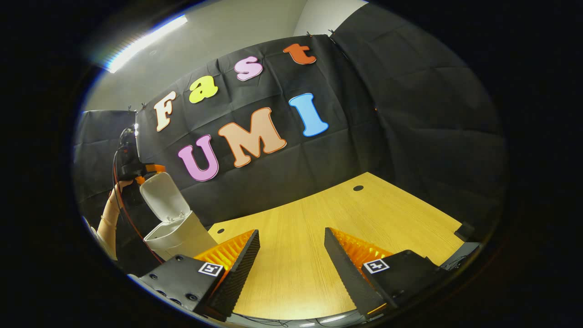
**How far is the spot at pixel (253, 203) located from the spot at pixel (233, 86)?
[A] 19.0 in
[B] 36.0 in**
[B] 36.0 in

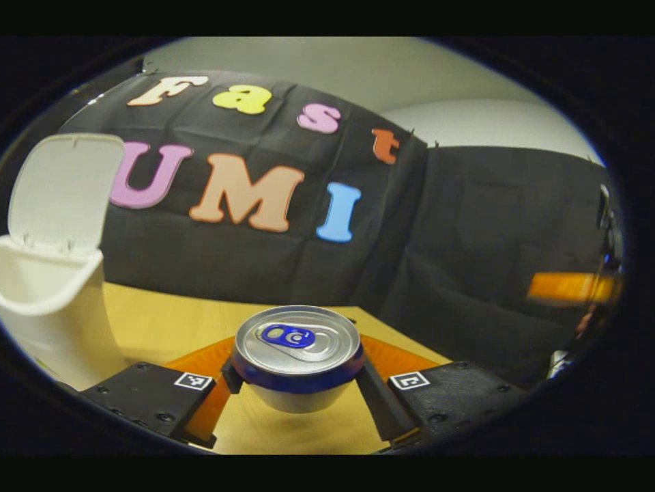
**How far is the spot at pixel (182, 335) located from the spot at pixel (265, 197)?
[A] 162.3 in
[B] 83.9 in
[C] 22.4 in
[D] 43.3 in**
[C] 22.4 in

